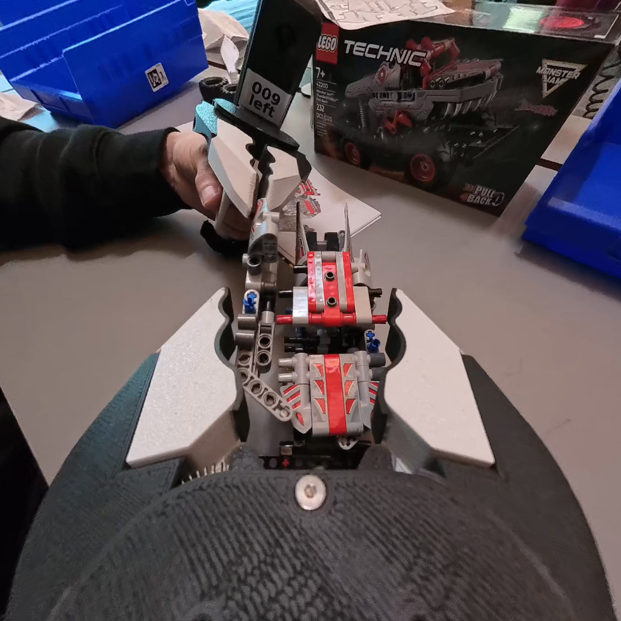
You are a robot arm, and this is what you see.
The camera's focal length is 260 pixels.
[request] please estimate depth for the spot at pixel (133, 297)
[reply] 10.0 inches
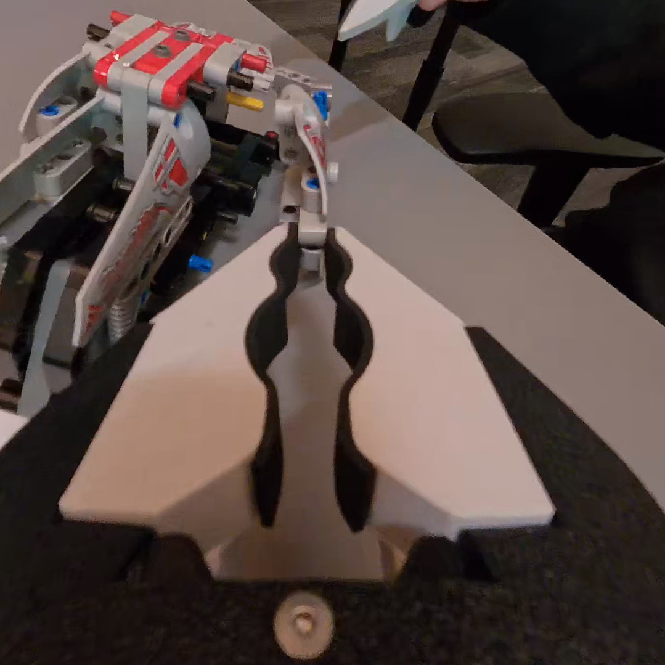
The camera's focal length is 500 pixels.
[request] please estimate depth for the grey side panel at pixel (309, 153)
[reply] 5.6 inches
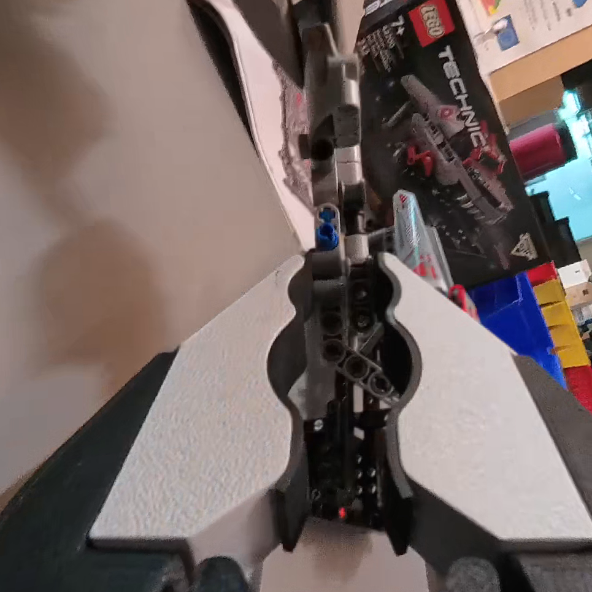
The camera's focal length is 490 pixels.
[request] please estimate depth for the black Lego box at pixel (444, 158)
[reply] 17.4 inches
